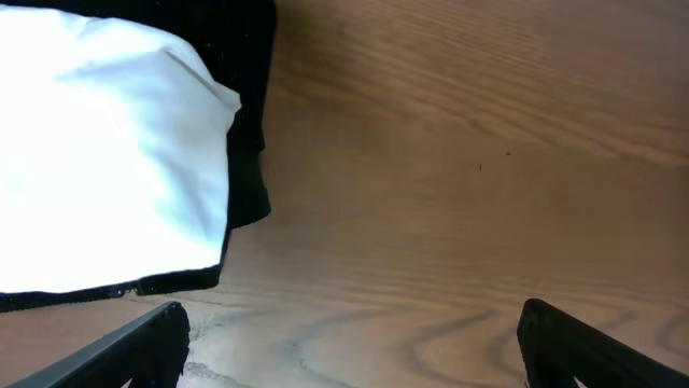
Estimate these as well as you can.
<question>Would a gripper starting at the right edge of the image have less or more risk of hitting the black garment at (226, 27) than one at the left edge?</question>
<answer>less</answer>
<question>To grab the black garment at (226, 27), should the gripper move toward the right or left side of the image?</question>
<answer>left</answer>
